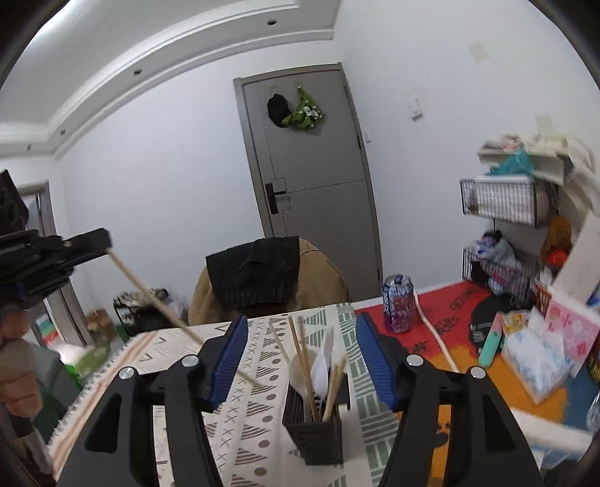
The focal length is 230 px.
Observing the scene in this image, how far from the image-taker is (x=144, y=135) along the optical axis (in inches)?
57.52

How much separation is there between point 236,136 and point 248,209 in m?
0.593

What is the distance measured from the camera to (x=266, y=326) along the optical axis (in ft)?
1.830

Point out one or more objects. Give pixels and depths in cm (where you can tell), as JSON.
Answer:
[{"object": "drink can", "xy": [399, 304], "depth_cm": 41.0}, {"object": "tan jacket", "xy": [322, 278], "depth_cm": 67.5}, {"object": "chopstick", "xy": [164, 308]}, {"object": "patterned tablecloth", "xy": [248, 423], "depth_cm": 28.0}, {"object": "black slotted utensil holder", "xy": [314, 427], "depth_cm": 16.7}]

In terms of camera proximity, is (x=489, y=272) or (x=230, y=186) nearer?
(x=489, y=272)

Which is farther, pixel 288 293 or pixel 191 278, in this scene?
pixel 191 278

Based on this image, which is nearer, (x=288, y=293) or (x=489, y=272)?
(x=489, y=272)

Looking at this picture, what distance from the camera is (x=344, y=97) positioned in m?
1.478

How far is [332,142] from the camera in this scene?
158.9 centimetres

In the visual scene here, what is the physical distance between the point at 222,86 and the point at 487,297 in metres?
2.077

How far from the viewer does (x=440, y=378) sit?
6.4cm

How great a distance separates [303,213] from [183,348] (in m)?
1.395

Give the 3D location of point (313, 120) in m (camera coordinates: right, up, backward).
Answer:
(0.101, 1.006, -1.482)

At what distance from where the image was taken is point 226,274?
690 millimetres

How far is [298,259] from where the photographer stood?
707mm

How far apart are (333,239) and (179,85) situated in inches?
75.47

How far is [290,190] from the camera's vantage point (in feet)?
5.523

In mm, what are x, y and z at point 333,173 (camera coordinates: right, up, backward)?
(257, 631, -1660)
